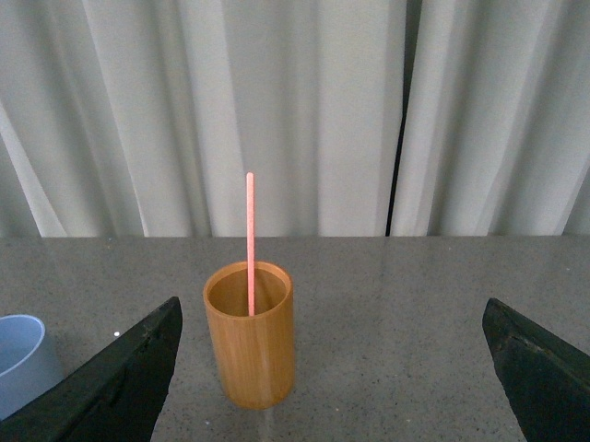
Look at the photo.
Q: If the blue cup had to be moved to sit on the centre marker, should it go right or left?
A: Right
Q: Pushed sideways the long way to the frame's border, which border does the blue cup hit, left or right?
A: Right
